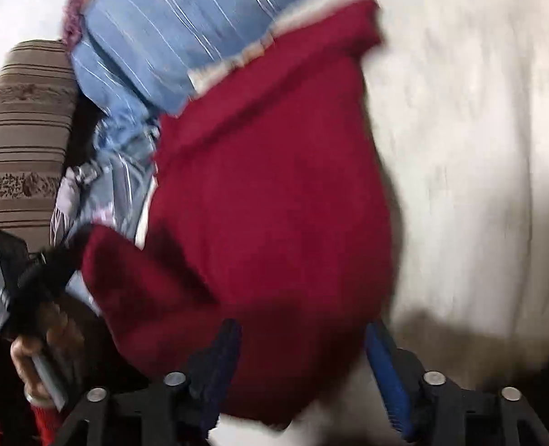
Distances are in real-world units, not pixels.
Q: How much distance lies between the point at <461, 51> and the point at <335, 306>, point to point?
A: Just about 20.4 cm.
Q: Camera-wise, the point at <452, 122> or the point at <180, 183>, which is closer?
A: The point at <452, 122> is nearer the lens.
Q: Which sits further from the lens, the point at <335, 306> or the point at <477, 227>?
A: The point at <335, 306> is further away.
Q: Work out how far the point at <520, 273> is from the camera's viewpoint.
A: I'd estimate 9.2 cm.
Q: The point at <502, 236> further away than the point at <461, 51>? Answer yes or no.
A: No.
